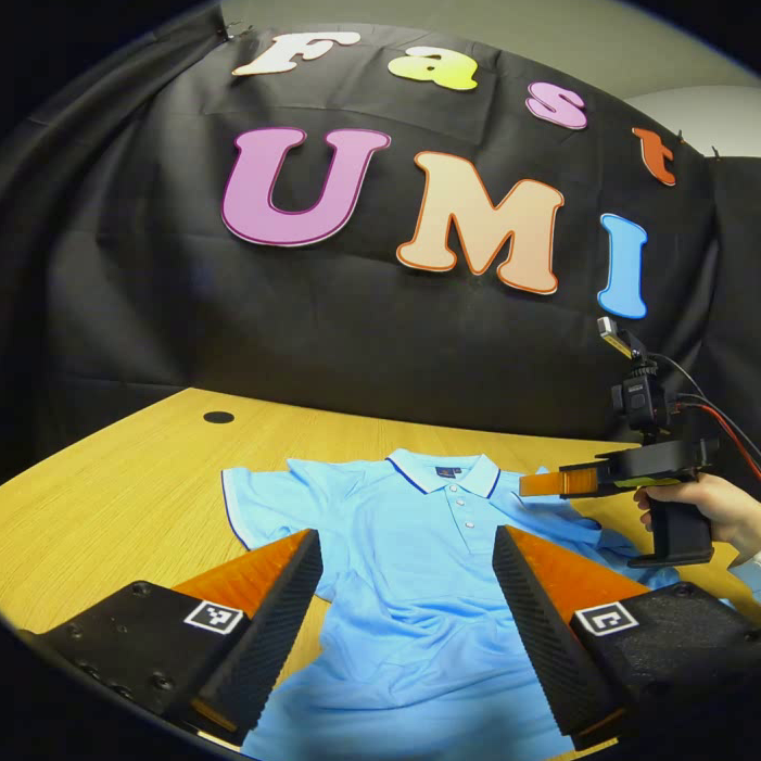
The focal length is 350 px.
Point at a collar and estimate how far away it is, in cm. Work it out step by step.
Location: (479, 480)
Edges: (398, 470), (500, 477)
Size in pixels = sqrt((500 - 398)**2 + (477 - 470)**2) = 102 px
Real size ~ 14.3 cm
Depth = focal length * real size / size in pixels = 350 * 14.3 / 102 = 49.1 cm
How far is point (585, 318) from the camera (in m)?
0.664
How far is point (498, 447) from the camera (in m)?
0.615
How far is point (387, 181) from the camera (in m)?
0.560
